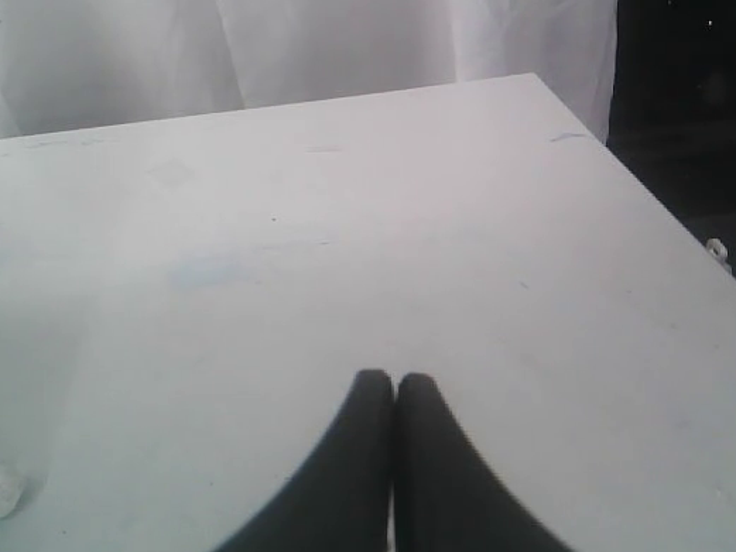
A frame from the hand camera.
Operator: How far is the table at (366,212) from me, looking through this camera?
A) 512mm
B) 278mm
Robot: A)
Operator: Is it point (538,64) or point (141,510) that's farther from the camera?
A) point (141,510)
B) point (538,64)
Robot: B)
Operator: Which is closer to the camera if you compare point (554,283) and point (684,472)?
A) point (684,472)
B) point (554,283)
Robot: A)
Operator: Estimate the distance between the camera and point (534,387).
A) 737mm
B) 511mm
C) 354mm
D) 246mm
Robot: C)
Operator: What's the depth of point (677,307) in this frame?
A) 206mm
B) 388mm
C) 1380mm
D) 732mm
Robot: B)
Operator: Give me the depth of point (702,91).
A) 3825mm
B) 1763mm
Robot: B)
Operator: What distance is there between point (702,91) and the table at (366,212)?
A) 6776mm
B) 3277mm
C) 1585mm
D) 766mm
Robot: C)
